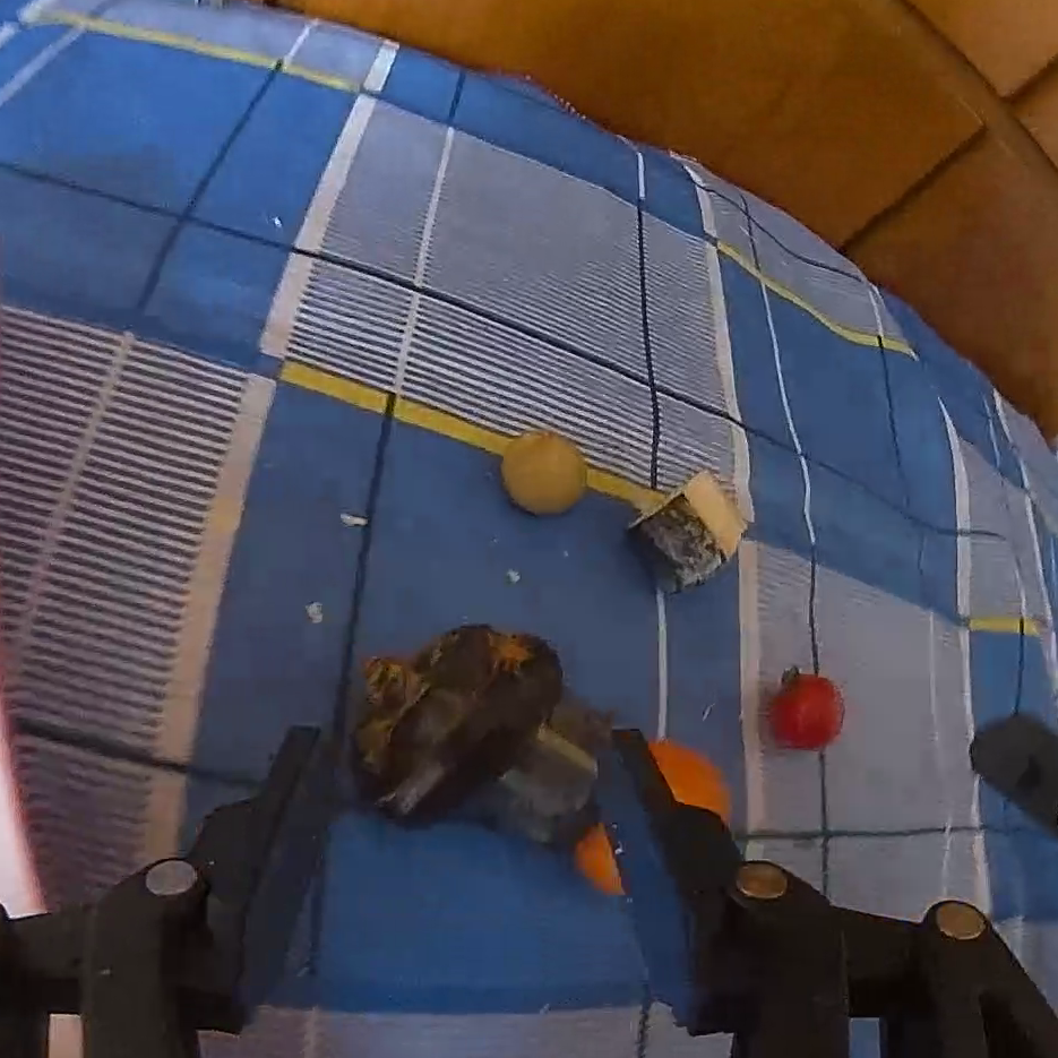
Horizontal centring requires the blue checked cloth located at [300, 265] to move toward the right.
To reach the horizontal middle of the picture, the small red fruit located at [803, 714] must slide left.
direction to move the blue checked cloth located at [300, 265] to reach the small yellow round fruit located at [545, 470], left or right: right
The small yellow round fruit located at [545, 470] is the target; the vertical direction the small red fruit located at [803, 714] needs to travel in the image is up.
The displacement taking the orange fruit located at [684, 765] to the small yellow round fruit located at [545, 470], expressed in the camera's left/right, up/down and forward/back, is 31 mm left, 76 mm up and 34 mm forward.
